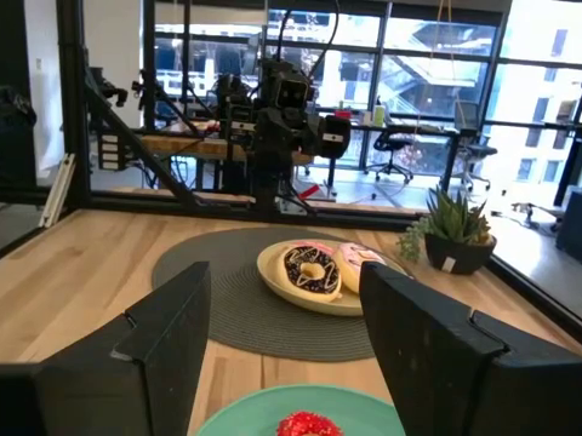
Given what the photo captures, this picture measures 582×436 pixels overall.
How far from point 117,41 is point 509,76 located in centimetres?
382.3

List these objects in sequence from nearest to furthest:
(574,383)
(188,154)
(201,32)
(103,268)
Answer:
(574,383) → (103,268) → (188,154) → (201,32)

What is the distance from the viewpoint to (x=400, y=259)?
2.133 feet

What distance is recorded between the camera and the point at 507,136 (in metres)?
4.249

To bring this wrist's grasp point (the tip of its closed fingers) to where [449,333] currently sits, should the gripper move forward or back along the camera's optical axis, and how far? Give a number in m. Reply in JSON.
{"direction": "back", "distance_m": 0.037}

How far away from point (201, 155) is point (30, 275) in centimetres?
122.2

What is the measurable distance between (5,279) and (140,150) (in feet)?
1.057

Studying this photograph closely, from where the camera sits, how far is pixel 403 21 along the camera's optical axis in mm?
4026

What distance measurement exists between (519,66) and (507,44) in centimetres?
25.2

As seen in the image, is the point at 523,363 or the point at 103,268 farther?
the point at 103,268

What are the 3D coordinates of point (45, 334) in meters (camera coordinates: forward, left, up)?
(0.366, 0.241, -0.115)

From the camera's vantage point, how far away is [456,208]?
59.3 centimetres

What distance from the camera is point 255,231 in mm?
692

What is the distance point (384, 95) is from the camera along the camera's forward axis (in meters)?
4.210

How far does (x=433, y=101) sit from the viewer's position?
4.231 metres

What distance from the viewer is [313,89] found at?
0.608 meters

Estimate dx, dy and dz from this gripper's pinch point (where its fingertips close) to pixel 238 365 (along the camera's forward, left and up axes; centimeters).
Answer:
(25.3, 5.0, -11.9)

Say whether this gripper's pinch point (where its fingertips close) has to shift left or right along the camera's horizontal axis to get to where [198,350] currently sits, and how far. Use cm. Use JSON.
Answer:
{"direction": "left", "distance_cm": 2.1}

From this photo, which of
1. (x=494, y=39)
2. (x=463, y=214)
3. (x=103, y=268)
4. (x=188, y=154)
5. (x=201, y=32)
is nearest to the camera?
(x=103, y=268)

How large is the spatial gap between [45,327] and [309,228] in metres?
0.476

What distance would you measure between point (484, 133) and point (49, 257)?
177.33 inches

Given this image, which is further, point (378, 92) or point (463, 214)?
point (378, 92)

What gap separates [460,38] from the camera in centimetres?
408.7

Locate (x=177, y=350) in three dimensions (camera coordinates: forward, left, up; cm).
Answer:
(7.1, 2.1, -2.4)

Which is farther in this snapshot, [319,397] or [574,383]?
[319,397]

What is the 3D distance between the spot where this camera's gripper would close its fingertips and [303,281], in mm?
361

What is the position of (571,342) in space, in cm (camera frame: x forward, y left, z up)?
(47.0, -31.3, -14.0)
